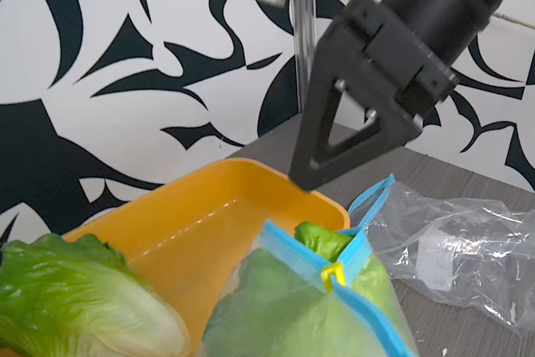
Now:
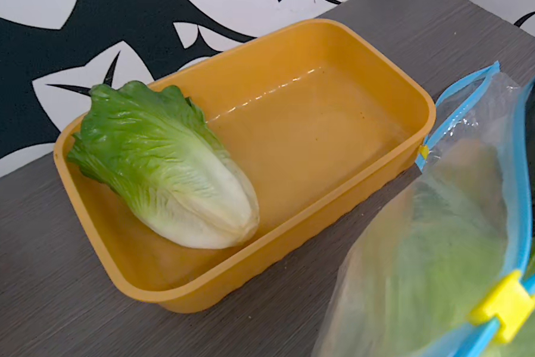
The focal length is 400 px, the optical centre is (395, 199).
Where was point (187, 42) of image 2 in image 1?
[92, 196]
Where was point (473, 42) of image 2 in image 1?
[370, 162]
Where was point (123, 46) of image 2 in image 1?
[22, 207]
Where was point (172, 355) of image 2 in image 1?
out of view
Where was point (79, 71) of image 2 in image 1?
out of view
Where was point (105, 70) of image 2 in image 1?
out of view
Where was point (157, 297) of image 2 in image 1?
out of view
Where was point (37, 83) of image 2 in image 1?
out of view
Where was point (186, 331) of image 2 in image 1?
out of view
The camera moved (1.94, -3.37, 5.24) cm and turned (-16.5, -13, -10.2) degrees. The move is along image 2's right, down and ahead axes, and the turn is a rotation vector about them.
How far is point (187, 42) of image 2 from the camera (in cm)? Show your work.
Match in image 1: (92, 196)
Lens distortion: small, but non-square pixels can throw off triangulation
Depth ~ 54.8 cm
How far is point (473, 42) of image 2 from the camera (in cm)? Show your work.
Match in image 1: (370, 162)
Lens distortion: small, but non-square pixels can throw off triangulation
Depth ~ 64.2 cm
